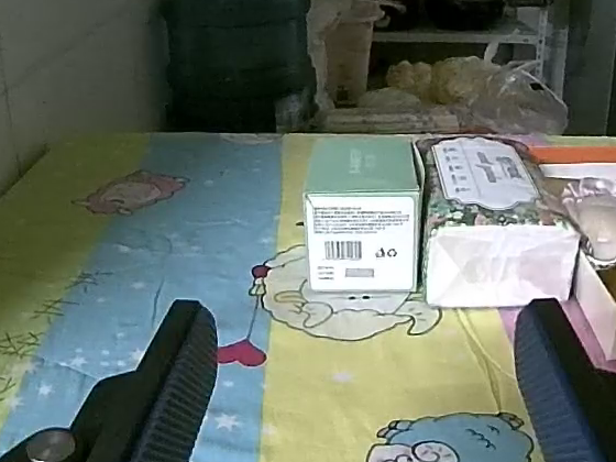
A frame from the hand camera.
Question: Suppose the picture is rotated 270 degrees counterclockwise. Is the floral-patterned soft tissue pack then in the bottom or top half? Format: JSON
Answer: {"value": "bottom"}

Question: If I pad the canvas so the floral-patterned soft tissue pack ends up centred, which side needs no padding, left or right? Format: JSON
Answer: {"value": "left"}

